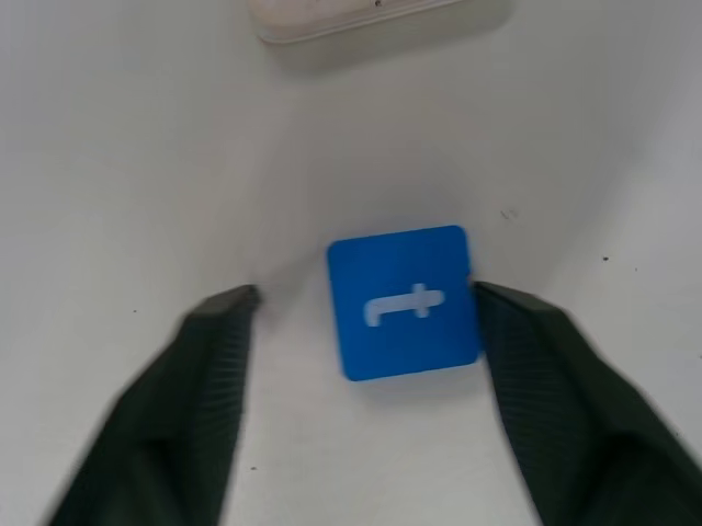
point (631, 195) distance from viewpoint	4.3in
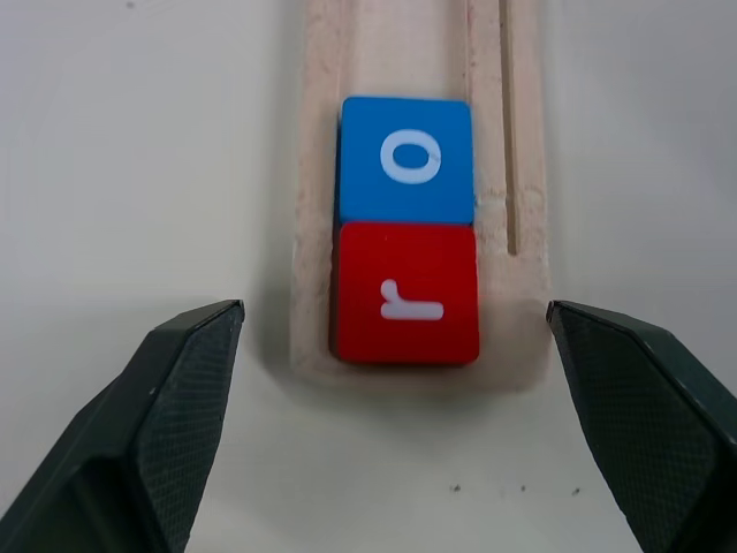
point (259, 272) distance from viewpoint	4.3in
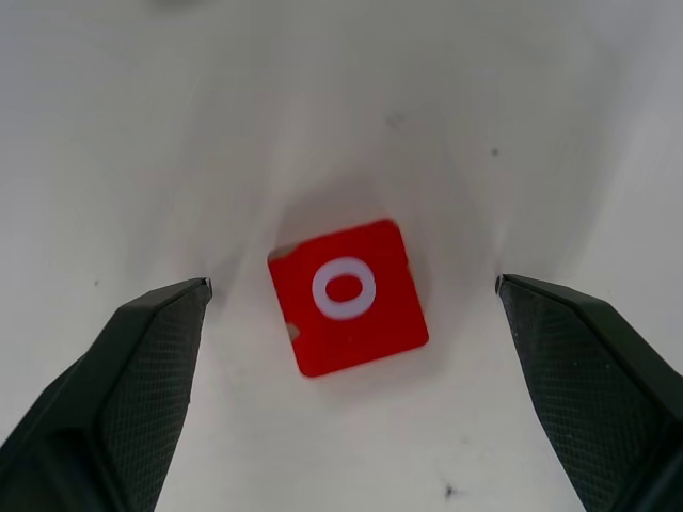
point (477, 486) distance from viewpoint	4.2in
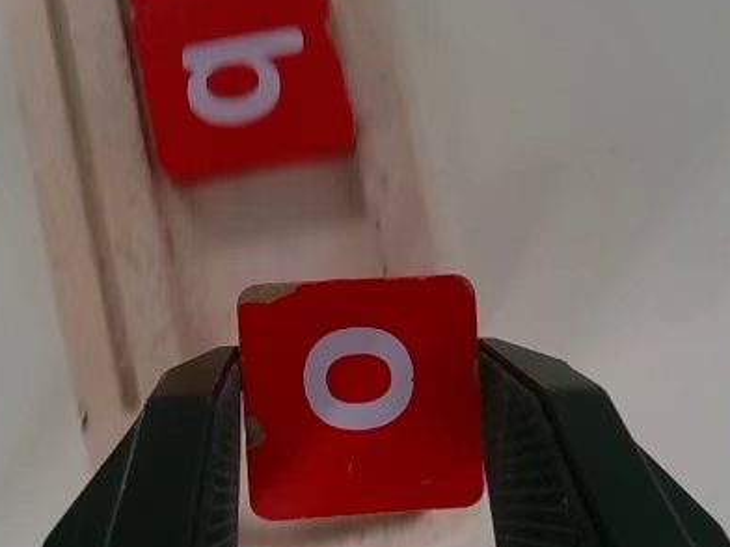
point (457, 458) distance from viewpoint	3.8in
